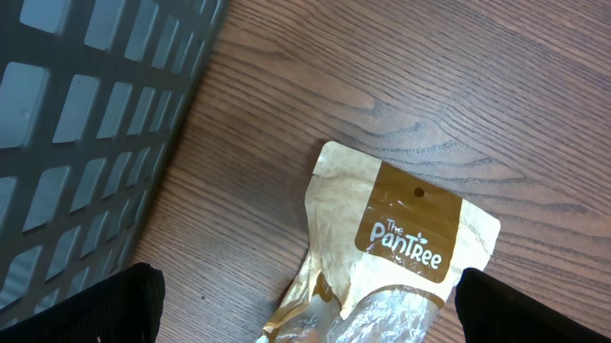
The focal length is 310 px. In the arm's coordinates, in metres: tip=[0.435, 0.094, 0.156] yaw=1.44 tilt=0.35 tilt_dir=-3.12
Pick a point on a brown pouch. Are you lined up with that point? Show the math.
Brown pouch: pixel (399, 233)
Spot straight below the gripper: (315, 199)
Offset right in the image ≈ 0.058 m
Offset up in the image ≈ -0.021 m
Image right, in the arm's axes = (cos(yaw), sin(yaw)) = (cos(1.44), sin(1.44)) = (0.130, 0.991)
Image up, in the arm's axes = (-sin(yaw), cos(yaw)) = (-0.991, 0.130)
Move = offset right × image right + offset up × image up = 0.058 × (0.130, 0.991) + (-0.021) × (-0.991, 0.130) = (0.028, 0.055) m
Goal = tip + move = (0.435, 0.094) + (0.028, 0.055) = (0.463, 0.149) m
Distance to move = √(0.028² + 0.055²) = 0.062 m
Lined up (within 0.02 m)? 0.062 ≥ 0.02, so no
